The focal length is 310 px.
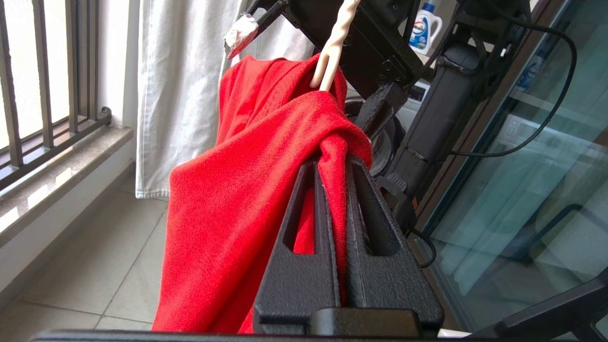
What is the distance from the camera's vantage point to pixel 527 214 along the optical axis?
124.8cm

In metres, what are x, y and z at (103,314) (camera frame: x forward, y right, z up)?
(0.896, -0.589, -0.422)

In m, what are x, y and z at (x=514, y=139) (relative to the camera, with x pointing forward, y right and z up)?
(1.381, 0.948, 0.144)

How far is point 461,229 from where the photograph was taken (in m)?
1.57

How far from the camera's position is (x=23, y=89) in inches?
34.37

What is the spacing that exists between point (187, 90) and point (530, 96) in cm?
143.6

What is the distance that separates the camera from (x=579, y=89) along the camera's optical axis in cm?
117.1

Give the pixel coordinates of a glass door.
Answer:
(524, 189)

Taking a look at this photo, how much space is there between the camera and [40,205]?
0.84 metres

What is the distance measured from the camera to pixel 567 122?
1186 millimetres

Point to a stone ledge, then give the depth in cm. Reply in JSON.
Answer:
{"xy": [54, 180], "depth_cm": 93.1}

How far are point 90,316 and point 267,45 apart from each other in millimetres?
904

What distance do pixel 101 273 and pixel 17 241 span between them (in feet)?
0.86

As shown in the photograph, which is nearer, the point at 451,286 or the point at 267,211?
the point at 267,211

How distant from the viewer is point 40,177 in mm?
913

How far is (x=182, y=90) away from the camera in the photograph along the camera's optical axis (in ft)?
2.45

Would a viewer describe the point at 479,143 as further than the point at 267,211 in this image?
Yes

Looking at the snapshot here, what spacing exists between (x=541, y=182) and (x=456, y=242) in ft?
1.66

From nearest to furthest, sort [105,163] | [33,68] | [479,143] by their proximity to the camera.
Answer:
1. [33,68]
2. [105,163]
3. [479,143]

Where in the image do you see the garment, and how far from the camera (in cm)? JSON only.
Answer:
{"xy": [246, 199], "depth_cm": 13.5}
